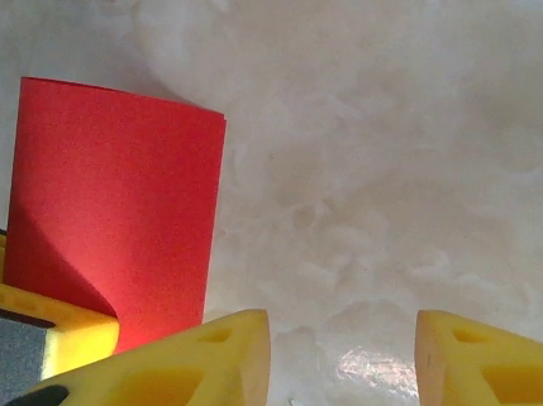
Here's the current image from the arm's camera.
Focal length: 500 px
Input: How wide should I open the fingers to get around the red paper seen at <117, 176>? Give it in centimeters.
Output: 6.9
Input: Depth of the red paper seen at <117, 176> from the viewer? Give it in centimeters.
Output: 16.9
